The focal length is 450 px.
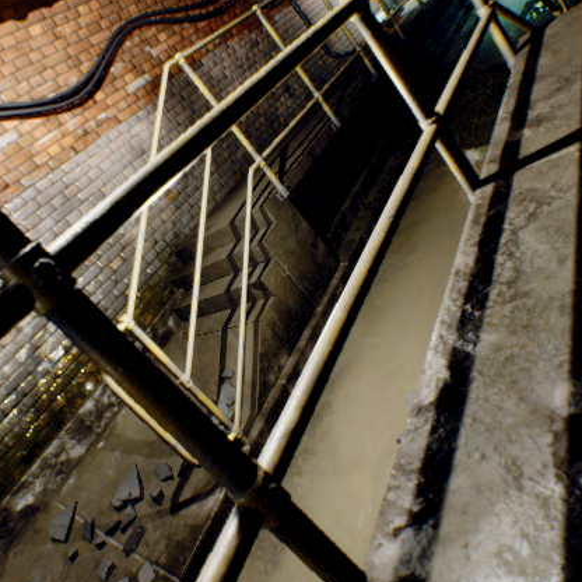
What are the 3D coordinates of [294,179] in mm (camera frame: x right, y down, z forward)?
(10, -951, 3748)

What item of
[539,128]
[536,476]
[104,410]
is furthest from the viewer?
[104,410]

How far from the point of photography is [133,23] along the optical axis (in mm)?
4428

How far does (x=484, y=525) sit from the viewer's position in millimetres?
770

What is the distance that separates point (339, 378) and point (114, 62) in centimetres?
380

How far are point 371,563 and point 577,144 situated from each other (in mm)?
1265

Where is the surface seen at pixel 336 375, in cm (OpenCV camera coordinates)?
(27, 53, 302)

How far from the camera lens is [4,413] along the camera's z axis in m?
3.11

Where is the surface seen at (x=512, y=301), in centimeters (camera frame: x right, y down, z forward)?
(49, 2, 108)

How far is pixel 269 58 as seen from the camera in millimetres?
6094

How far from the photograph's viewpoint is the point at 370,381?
9.13 feet

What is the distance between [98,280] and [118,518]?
6.15 feet

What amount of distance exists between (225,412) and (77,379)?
135cm

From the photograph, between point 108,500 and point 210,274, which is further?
point 210,274

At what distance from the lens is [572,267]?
1.05m

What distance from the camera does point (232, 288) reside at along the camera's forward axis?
3470 millimetres

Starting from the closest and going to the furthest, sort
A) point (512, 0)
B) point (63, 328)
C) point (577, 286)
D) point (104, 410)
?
1. point (63, 328)
2. point (577, 286)
3. point (104, 410)
4. point (512, 0)

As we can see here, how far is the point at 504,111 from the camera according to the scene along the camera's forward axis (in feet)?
6.24

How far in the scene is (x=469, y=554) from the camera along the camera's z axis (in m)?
0.75

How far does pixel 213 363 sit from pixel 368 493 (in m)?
1.61

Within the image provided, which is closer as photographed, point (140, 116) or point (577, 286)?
point (577, 286)

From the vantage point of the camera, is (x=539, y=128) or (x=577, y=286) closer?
(x=577, y=286)

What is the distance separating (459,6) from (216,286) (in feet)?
26.7
